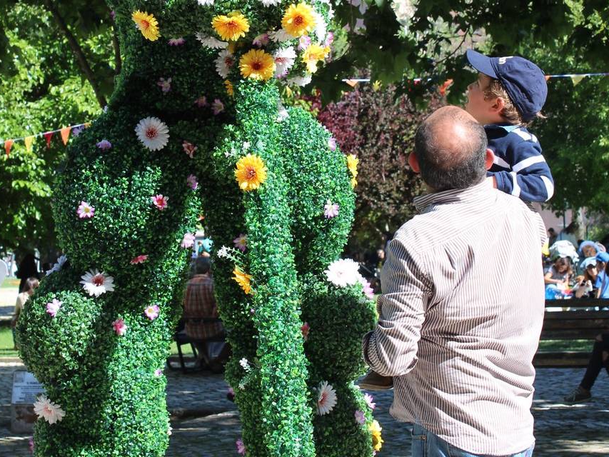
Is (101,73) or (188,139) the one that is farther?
(101,73)

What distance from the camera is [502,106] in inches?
128

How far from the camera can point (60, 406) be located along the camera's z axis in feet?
13.8

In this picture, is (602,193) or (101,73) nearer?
(101,73)

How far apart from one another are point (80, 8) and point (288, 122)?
3.86m

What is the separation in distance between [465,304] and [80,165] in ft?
7.05

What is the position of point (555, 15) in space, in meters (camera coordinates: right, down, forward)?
(2.14, -1.82, 7.63)

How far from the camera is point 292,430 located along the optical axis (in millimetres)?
3613

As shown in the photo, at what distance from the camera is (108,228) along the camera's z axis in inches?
157

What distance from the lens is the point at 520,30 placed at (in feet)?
25.5

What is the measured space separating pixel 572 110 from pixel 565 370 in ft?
60.8

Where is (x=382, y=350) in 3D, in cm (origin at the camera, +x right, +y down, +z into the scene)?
(22, 35, 253)

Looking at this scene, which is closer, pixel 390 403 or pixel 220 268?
pixel 220 268

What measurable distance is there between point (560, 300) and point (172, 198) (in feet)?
20.5

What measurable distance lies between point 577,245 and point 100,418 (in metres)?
19.3

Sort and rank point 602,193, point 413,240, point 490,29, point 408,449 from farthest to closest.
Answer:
1. point 602,193
2. point 490,29
3. point 408,449
4. point 413,240

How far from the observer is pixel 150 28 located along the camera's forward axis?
3826 mm

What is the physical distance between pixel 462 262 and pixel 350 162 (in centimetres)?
193

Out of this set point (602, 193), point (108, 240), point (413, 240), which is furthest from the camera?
point (602, 193)

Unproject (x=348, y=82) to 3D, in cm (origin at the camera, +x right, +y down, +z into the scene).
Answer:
(41, -137, 836)

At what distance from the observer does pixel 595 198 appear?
2774 cm

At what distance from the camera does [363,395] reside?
4517mm

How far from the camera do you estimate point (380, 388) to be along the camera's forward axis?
2985 millimetres
